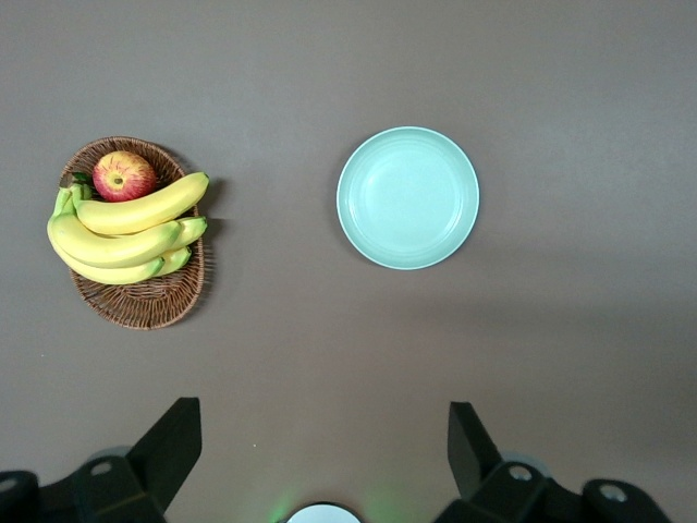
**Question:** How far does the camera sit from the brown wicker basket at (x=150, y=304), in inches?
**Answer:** around 25.4 inches

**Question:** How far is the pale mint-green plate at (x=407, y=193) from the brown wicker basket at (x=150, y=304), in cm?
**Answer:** around 42.3 centimetres

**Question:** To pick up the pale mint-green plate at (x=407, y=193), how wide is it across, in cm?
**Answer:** around 19.8 centimetres

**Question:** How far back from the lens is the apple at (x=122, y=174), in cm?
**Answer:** around 54.9 centimetres

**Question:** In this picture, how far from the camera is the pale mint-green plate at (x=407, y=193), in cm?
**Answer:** around 60.9 centimetres

